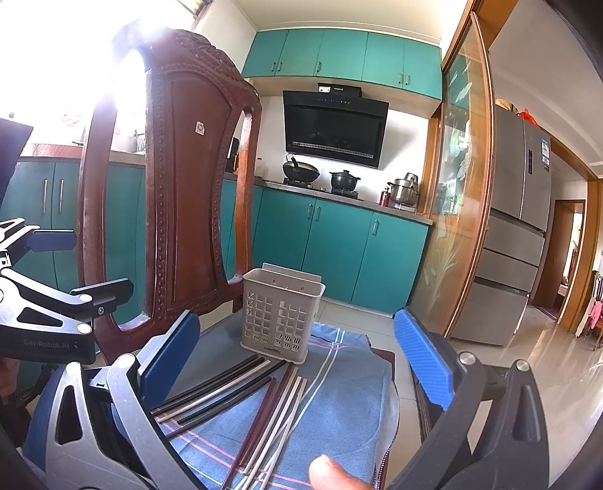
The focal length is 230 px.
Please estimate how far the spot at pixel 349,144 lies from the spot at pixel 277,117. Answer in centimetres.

Somewhere around 81.9 centimetres.

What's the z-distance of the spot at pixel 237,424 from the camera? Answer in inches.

9.4 inches, roughly.

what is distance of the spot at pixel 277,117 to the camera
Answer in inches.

That's 83.7 inches.

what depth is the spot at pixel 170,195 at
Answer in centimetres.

Estimated at 31.9 centimetres.

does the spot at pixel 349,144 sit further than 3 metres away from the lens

No

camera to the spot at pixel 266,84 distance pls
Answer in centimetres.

185.7 centimetres, roughly.

